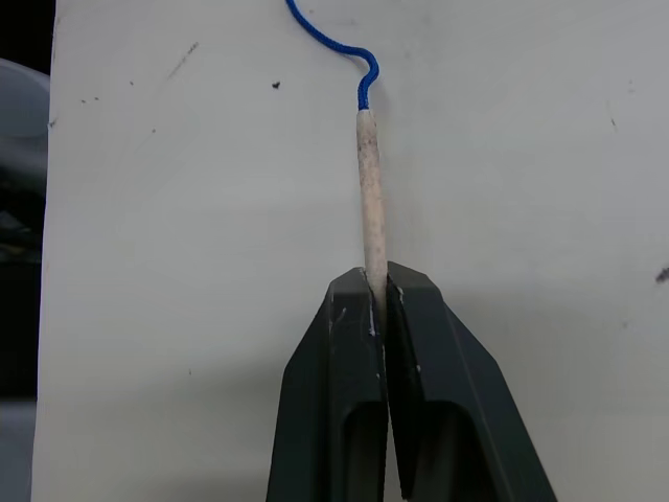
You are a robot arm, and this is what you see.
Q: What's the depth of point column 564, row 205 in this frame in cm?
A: 10.7
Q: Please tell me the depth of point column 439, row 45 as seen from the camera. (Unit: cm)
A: 12.5
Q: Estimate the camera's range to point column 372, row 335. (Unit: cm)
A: 6.8
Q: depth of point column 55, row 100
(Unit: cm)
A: 12.7
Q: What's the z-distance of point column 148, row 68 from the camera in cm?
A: 13.0
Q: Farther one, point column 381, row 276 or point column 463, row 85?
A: point column 463, row 85
